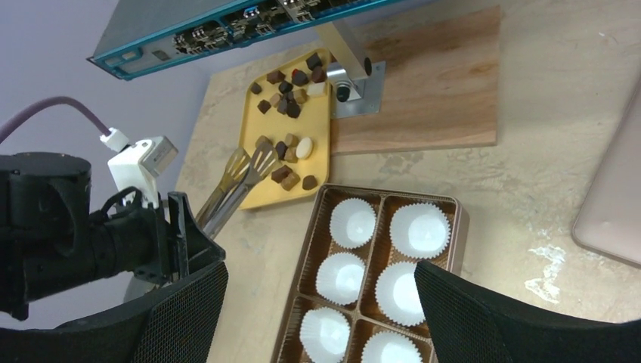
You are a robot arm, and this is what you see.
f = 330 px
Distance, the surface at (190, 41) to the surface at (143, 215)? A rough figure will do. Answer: around 0.18 metres
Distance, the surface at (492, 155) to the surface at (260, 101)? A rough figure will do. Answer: around 0.47 metres
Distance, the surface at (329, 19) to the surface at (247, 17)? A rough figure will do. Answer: around 0.07 metres
